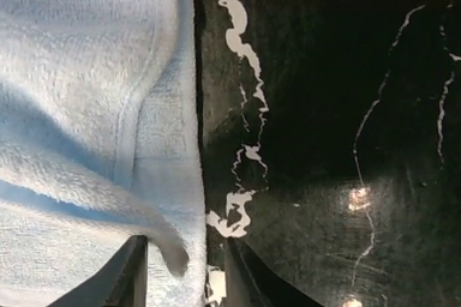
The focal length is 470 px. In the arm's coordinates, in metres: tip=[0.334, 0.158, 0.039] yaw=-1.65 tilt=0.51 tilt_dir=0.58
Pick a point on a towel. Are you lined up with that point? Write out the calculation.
Towel: pixel (0, 101)
Spot straight below the gripper: (211, 205)
Offset right in the picture ≈ -0.075 m
Offset up in the picture ≈ 0.037 m
Picture right, in the arm's axes = (cos(yaw), sin(yaw)) = (cos(-1.65), sin(-1.65)) = (-0.079, -0.997)
Picture up, in the arm's axes = (-sin(yaw), cos(yaw)) = (0.997, -0.079)
Move = offset right · picture right + offset up · picture up = -0.075 · (-0.079, -0.997) + 0.037 · (0.997, -0.079) = (0.043, 0.072) m
New position = tip + move = (0.334, 0.158) + (0.043, 0.072) = (0.377, 0.230) m
Distance to move = √(0.043² + 0.072²) = 0.084 m
Lined up (within 0.02 m)? 0.084 ≥ 0.02, so no
